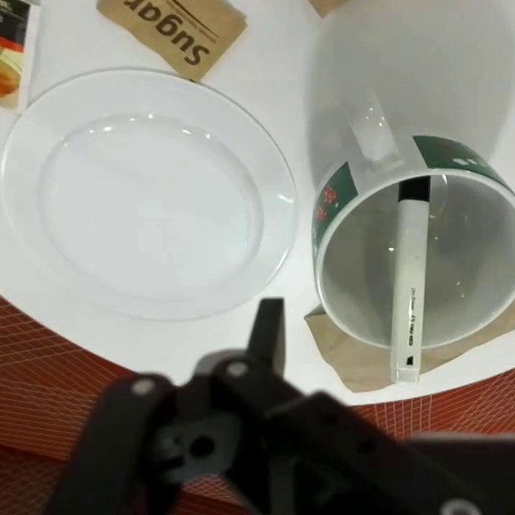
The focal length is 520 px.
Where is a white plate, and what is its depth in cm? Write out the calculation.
Position in the image: (148, 181)
Edge pixels: (7, 144), (290, 244)
Apparent size = √((290 - 7)² + (244 - 144)²) = 300 px
Physical size ≈ 18.2 cm
Distance from the camera = focal length × physical size / apparent size = 520 × 18.2 / 300 = 31.5 cm
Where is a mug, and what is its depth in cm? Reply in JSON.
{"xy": [479, 231], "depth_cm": 31.8}
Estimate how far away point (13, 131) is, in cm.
30.7
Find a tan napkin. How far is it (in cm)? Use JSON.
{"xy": [358, 360], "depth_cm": 43.5}
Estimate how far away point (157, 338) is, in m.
0.413
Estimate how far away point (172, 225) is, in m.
0.347
